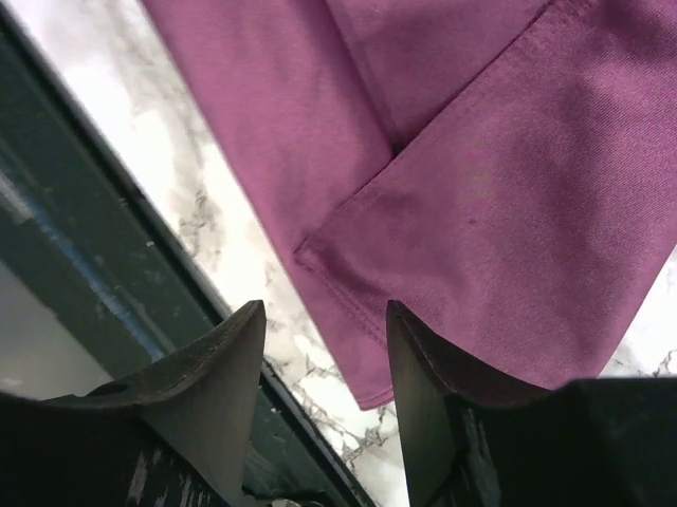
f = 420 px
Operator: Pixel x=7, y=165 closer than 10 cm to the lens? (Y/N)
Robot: N.
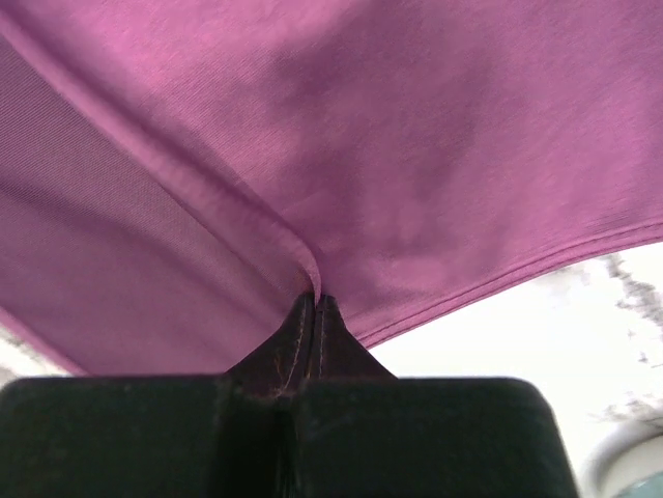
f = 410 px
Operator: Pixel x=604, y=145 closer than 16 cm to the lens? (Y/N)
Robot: Y.
